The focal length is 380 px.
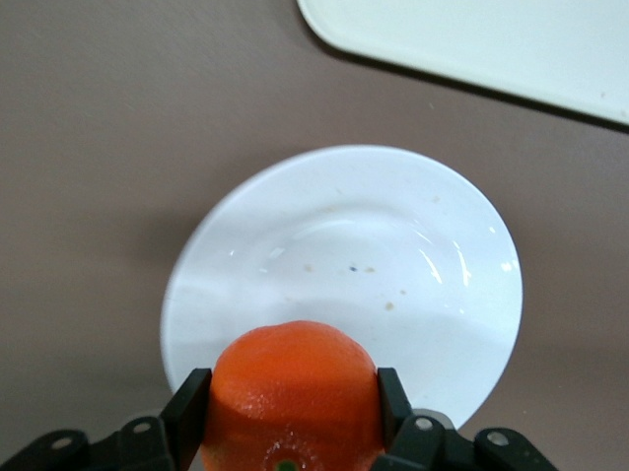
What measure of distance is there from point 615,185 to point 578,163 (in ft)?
0.127

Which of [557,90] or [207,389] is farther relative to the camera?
[557,90]

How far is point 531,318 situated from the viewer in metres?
0.290

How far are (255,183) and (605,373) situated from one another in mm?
337

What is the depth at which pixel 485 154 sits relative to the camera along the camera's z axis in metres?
0.251

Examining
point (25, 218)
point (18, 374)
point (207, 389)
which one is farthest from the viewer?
point (18, 374)

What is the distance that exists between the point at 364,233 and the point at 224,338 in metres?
0.108

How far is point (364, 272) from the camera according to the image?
250 mm

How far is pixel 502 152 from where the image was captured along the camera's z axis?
25.2 cm

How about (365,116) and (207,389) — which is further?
(365,116)

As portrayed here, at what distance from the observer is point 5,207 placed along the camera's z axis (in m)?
0.207

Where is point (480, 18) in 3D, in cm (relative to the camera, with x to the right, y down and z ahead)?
(9.9, -12.9, 22.5)

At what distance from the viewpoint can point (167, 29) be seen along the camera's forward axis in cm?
20.1

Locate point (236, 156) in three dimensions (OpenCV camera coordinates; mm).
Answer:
(-46, -46, 224)

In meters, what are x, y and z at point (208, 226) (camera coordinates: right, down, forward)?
(-0.055, -0.005, 0.200)

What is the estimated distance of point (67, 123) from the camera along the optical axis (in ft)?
0.665

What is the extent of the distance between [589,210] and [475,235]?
0.356 feet

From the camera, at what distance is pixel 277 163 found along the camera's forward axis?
0.229 metres

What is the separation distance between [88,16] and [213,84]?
0.219ft

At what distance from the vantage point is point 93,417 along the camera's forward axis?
246mm

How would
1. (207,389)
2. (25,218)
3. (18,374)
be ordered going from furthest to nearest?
1. (18,374)
2. (25,218)
3. (207,389)

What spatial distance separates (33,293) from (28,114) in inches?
3.92

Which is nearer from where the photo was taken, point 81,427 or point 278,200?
point 278,200
